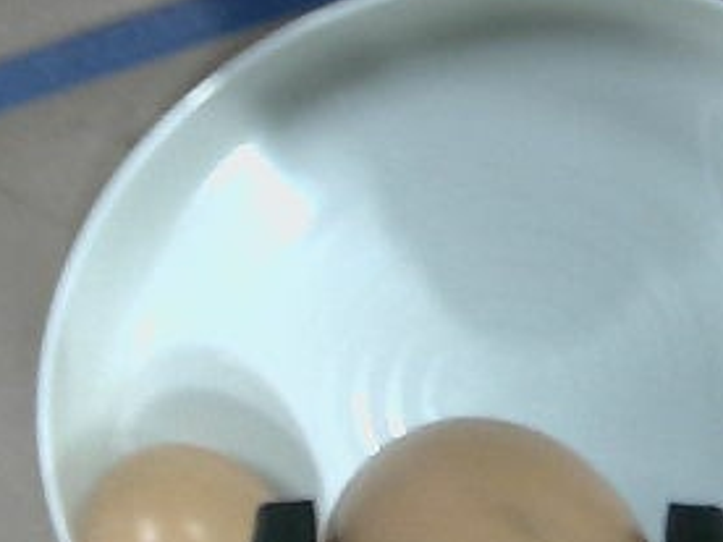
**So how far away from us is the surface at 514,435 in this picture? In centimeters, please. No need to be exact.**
The camera is 15 centimeters from the surface at 514,435.

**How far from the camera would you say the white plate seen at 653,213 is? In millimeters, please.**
Maybe 237 millimeters.

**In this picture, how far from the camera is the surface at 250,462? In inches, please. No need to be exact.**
10 inches from the camera.

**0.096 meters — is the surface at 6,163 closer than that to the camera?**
no

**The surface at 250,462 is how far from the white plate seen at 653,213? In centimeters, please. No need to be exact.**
approx 10 centimeters

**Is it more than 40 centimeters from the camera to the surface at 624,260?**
no

